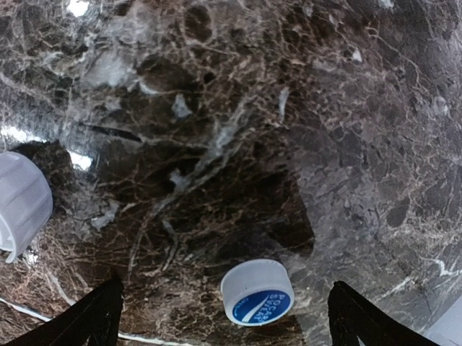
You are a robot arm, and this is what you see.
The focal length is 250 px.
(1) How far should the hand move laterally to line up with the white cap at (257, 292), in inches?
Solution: 0.5 inches right
